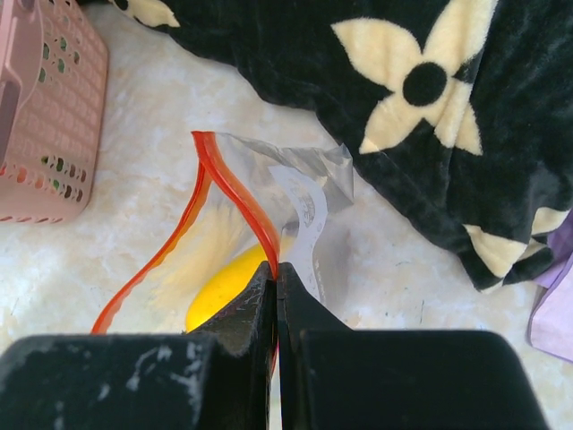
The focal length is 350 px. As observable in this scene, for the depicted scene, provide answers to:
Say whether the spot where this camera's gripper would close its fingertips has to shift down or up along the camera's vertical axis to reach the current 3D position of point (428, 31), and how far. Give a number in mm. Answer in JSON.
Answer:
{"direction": "up", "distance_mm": 154}

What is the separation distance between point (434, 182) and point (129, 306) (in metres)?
0.336

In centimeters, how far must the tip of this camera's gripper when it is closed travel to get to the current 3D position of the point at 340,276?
24.7

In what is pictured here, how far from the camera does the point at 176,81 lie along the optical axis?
42.1 centimetres

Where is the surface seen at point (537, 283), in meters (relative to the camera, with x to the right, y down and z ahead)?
(0.272, 0.071, 0.375)

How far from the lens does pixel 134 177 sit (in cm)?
40.7

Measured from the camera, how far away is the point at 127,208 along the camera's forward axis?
402 millimetres

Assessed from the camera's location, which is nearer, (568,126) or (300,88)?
(568,126)

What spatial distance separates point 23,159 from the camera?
274 millimetres

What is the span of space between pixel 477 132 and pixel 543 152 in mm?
53

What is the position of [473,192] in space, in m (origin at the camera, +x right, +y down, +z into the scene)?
(0.159, -0.022, 0.296)

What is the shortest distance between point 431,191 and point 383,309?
141 millimetres

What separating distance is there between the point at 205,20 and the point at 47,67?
0.503 feet

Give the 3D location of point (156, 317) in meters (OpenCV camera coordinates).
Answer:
(-0.139, 0.106, 0.373)

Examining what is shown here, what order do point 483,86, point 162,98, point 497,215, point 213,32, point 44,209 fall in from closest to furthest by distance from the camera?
1. point 483,86
2. point 497,215
3. point 44,209
4. point 213,32
5. point 162,98

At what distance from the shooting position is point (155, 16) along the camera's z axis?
38.7 centimetres

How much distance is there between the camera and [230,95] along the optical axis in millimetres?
417

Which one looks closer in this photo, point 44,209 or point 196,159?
point 44,209

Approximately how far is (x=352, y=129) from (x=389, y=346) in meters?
0.329

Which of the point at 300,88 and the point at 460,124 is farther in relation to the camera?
the point at 300,88

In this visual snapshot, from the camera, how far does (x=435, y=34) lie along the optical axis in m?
0.249

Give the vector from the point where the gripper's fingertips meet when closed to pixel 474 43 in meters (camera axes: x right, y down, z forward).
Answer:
(0.134, -0.141, 0.091)

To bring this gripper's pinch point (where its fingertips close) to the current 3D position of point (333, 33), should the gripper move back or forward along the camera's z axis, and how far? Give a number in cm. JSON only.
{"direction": "forward", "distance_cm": 12.8}

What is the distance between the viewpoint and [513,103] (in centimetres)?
25.3

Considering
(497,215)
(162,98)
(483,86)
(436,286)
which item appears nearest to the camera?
(483,86)

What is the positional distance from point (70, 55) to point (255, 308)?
0.365 metres

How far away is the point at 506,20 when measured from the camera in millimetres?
238
